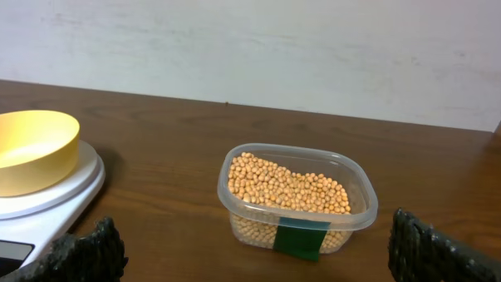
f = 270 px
> If we want the gripper farther from the scale @ 29,219, do we nudge it right or left?
Right.
> Given a maximum fingertip travel of 0.87 meters, is the pale yellow bowl @ 31,136 within reach of the gripper? Write 1 for yes and 0 for no.
1
> vertically in the picture, does the scale @ 29,219 go down or up to reach the pale yellow bowl @ 31,136?
Up.
